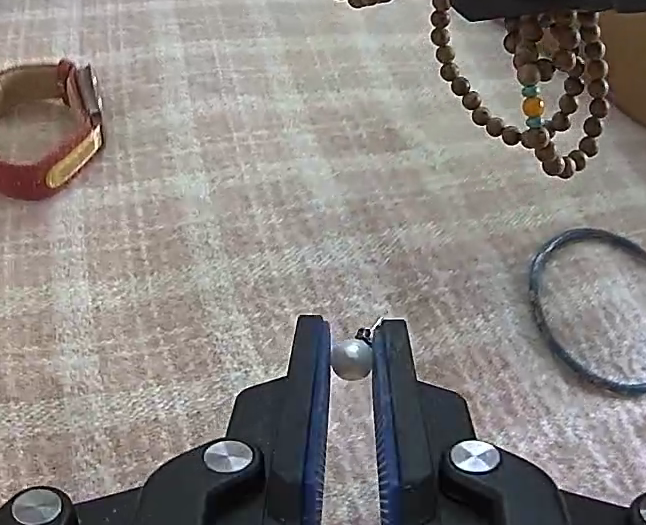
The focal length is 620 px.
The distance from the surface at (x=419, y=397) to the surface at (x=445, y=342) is 97 mm.
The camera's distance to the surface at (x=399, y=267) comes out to 208 mm.
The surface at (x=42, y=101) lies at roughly 226 mm from the camera.
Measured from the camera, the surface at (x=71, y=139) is 197 mm away.
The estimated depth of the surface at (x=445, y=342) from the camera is 194 mm.
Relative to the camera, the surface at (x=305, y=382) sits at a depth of 102 mm.
